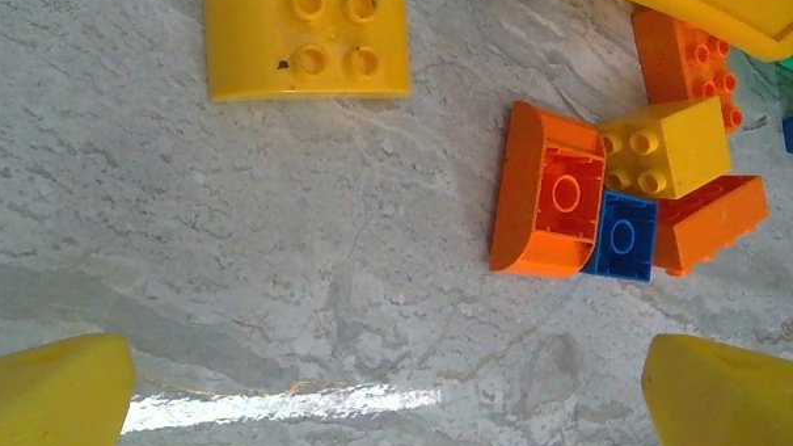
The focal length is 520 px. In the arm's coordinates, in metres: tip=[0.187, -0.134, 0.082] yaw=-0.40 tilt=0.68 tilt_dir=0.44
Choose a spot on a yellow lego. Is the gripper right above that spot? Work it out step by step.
Yellow lego: at (285, 37)
Spot straight below the gripper: (276, 294)
Offset right in the picture: about -0.005 m
Offset up in the picture: about 0.073 m
Picture right, in the arm's axes = (cos(yaw), sin(yaw)) = (cos(-0.40), sin(-0.40)) = (0.921, -0.389)
Picture up, in the arm's axes = (-sin(yaw), cos(yaw)) = (0.389, 0.921)
Move = offset right * picture right + offset up * picture up = -0.005 * (0.921, -0.389) + 0.073 * (0.389, 0.921) = (0.024, 0.069) m
New position = tip + move = (0.187, -0.134) + (0.024, 0.069) = (0.211, -0.065) m
Length of the move = sqrt(0.024^2 + 0.069^2) = 0.073 m
Lined up (within 0.02 m)? 0.073 >= 0.02, so no
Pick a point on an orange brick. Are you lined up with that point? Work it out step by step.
Orange brick: at (701, 222)
Spot straight below the gripper: (276, 294)
Offset right in the picture: about 0.162 m
Offset up in the picture: about 0.018 m
Picture right, in the arm's axes = (cos(yaw), sin(yaw)) = (cos(-0.40), sin(-0.40)) = (0.921, -0.389)
Picture up, in the arm's axes = (-sin(yaw), cos(yaw)) = (0.389, 0.921)
Move = offset right * picture right + offset up * picture up = 0.162 * (0.921, -0.389) + 0.018 * (0.389, 0.921) = (0.156, -0.046) m
New position = tip + move = (0.187, -0.134) + (0.156, -0.046) = (0.343, -0.180) m
Length of the move = sqrt(0.156^2 + (-0.046)^2) = 0.163 m
Lined up (within 0.02 m)? 0.163 >= 0.02, so no
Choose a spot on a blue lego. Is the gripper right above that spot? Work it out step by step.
Blue lego: at (625, 240)
Spot straight below the gripper: (276, 294)
Offset right in the picture: about 0.128 m
Offset up in the picture: about 0.012 m
Picture right, in the arm's axes = (cos(yaw), sin(yaw)) = (cos(-0.40), sin(-0.40)) = (0.921, -0.389)
Picture up, in the arm's axes = (-sin(yaw), cos(yaw)) = (0.389, 0.921)
Move = offset right * picture right + offset up * picture up = 0.128 * (0.921, -0.389) + 0.012 * (0.389, 0.921) = (0.123, -0.039) m
New position = tip + move = (0.187, -0.134) + (0.123, -0.039) = (0.310, -0.173) m
Length of the move = sqrt(0.123^2 + (-0.039)^2) = 0.129 m
Lined up (within 0.02 m)? 0.129 >= 0.02, so no
